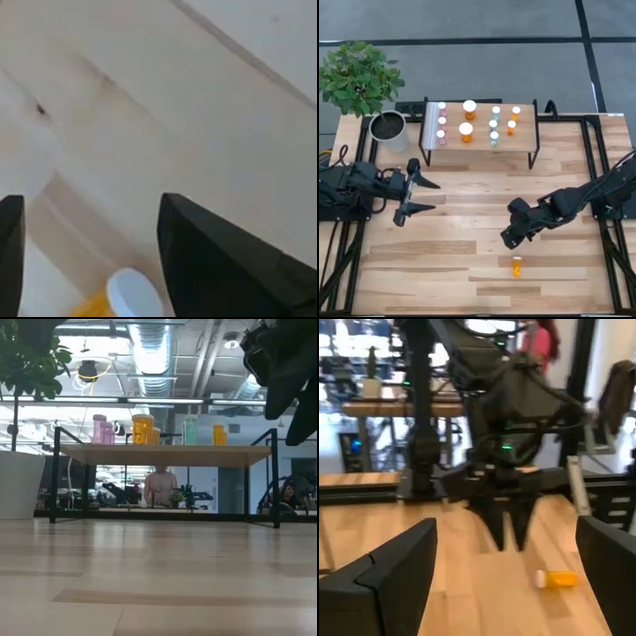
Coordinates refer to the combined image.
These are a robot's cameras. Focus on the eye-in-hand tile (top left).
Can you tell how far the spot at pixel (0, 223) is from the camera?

8.3 cm

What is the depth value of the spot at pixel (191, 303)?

9.0 cm

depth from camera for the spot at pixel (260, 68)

18.8 cm

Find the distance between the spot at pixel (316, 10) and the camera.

17.9 cm

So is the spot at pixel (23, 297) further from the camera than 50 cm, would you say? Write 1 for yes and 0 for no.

0

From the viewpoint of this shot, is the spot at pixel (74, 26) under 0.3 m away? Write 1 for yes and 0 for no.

1

